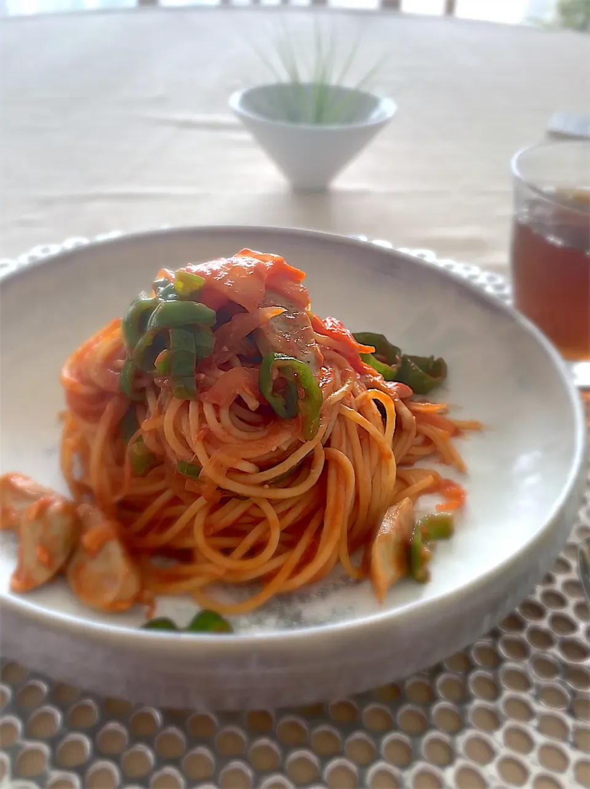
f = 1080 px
The green pepper piece on plate at (291, 390) is approximately 18 millimeters in width.
Looking through the camera, the green bell pepper slice at (402, 364) is about 436 millimeters away.
